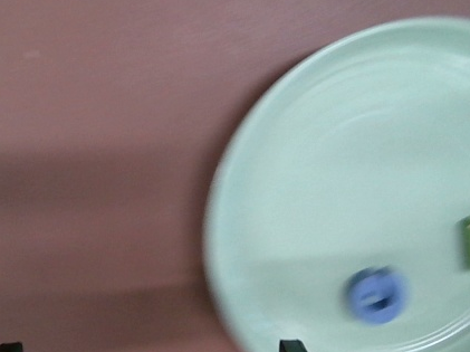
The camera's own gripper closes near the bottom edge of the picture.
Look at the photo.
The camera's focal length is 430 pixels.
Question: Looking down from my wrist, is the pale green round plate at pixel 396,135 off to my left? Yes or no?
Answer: No.

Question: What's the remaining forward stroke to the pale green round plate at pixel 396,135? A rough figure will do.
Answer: About 67 millimeters.

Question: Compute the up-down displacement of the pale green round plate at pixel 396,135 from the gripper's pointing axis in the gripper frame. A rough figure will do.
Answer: 81 millimeters up.

